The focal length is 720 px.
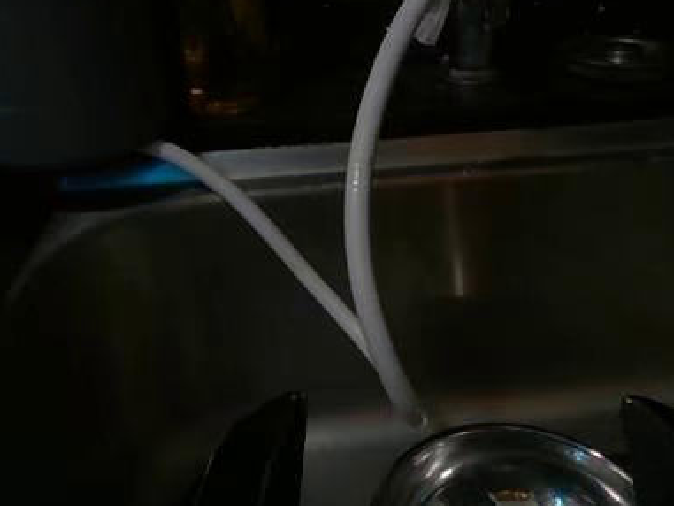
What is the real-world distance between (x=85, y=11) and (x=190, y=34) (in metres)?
0.068

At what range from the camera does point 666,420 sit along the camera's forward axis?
92 mm

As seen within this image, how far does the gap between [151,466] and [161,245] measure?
0.438 feet

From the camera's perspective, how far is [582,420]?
0.462 metres

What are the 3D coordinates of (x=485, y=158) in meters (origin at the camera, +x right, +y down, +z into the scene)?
(0.089, -0.056, 0.420)

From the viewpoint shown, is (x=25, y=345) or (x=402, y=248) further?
(x=402, y=248)

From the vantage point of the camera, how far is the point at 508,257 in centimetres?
43.3

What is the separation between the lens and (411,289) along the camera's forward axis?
438 mm

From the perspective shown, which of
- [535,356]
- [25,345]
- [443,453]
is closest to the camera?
[25,345]

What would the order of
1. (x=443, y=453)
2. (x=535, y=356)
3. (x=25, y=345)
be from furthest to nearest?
(x=535, y=356)
(x=443, y=453)
(x=25, y=345)

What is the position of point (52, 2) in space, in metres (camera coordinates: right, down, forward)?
(-0.129, -0.113, 0.345)

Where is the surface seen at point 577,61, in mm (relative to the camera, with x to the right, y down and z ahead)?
(158, -126, 460)

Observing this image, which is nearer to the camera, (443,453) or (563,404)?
(443,453)

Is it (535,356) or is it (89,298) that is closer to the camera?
(89,298)

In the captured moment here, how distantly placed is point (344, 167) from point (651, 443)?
33.7 centimetres

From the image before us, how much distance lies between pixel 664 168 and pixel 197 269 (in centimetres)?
28.3

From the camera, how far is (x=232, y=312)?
42.8cm

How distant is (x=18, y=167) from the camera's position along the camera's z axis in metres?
0.381

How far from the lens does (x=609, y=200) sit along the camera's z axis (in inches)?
16.51

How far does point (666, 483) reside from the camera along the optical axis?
0.088 m

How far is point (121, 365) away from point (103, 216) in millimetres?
80

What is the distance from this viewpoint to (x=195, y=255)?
41.2cm

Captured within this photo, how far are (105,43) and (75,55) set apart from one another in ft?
0.052
